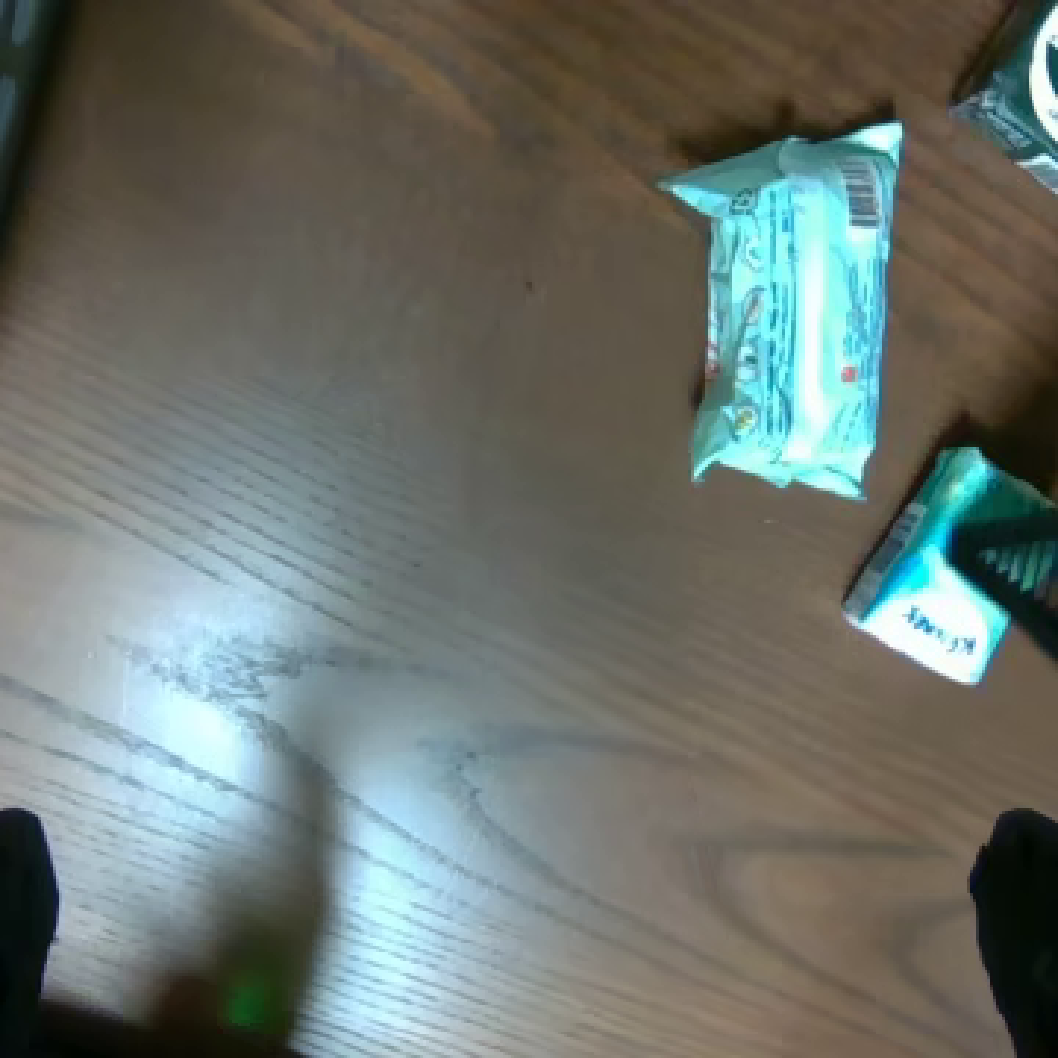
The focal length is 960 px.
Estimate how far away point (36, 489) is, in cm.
33.6
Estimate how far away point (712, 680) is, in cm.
37.2
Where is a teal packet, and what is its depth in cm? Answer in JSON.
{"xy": [797, 201], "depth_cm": 30.0}
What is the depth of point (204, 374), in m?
0.331
